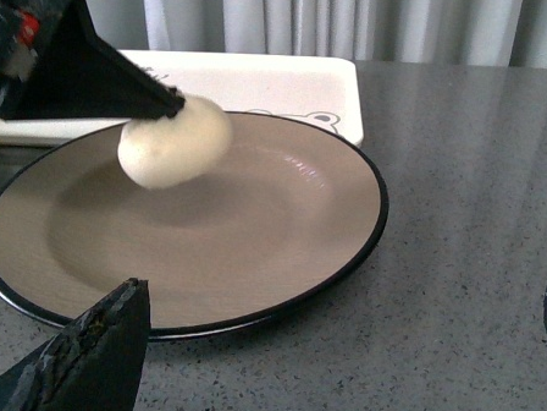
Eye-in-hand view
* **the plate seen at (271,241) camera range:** 29.1 centimeters
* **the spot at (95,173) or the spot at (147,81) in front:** the spot at (147,81)
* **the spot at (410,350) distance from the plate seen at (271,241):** 9.9 centimeters
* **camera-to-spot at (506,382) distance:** 22.6 centimeters
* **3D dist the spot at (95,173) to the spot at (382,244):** 19.6 centimeters
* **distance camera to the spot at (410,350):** 24.4 centimeters
